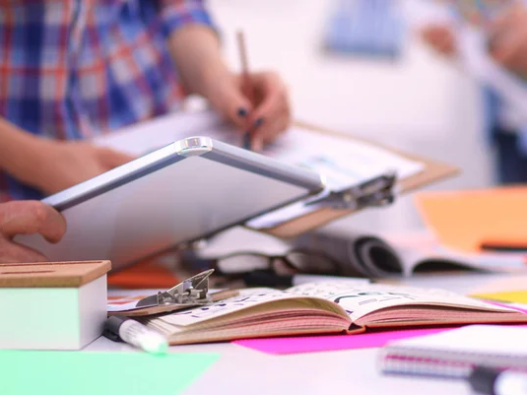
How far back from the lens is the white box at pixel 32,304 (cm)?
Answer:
66.6
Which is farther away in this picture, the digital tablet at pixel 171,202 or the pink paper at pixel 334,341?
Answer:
digital tablet
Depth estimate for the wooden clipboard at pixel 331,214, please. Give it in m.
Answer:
0.917
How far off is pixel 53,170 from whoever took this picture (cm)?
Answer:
99.0
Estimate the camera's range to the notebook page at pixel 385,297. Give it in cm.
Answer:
73.0
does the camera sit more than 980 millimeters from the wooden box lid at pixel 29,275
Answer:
no
